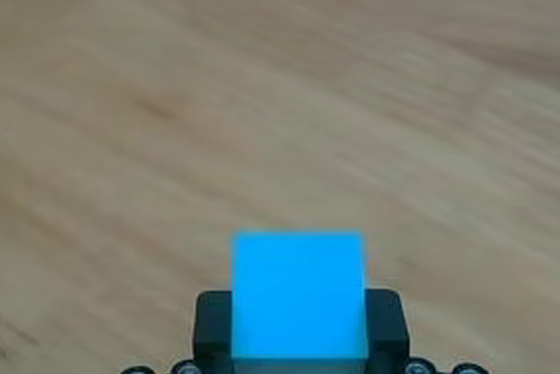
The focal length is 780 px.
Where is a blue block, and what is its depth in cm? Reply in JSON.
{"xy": [301, 343], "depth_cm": 16.6}
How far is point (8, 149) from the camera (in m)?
0.289
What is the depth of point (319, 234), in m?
0.183
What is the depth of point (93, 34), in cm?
32.7
